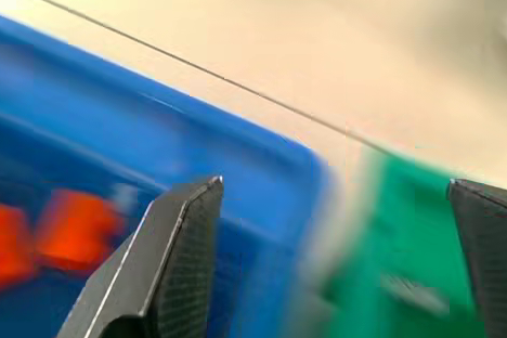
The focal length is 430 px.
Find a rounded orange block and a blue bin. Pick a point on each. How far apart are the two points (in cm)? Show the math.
Rounded orange block: pixel (79, 225), depth ≈ 18.0 cm
Blue bin: pixel (161, 143), depth ≈ 18.8 cm
Gap in the image plane ≈ 4.8 cm
Depth gap = 18.8 - 18.0 = 0.8 cm
Straight-line distance = √(gap in the image plane² + depth gap²) = √(4.8² + 0.8²) = 4.9 cm
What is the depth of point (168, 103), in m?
0.169
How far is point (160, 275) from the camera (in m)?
0.061
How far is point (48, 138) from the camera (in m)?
0.207
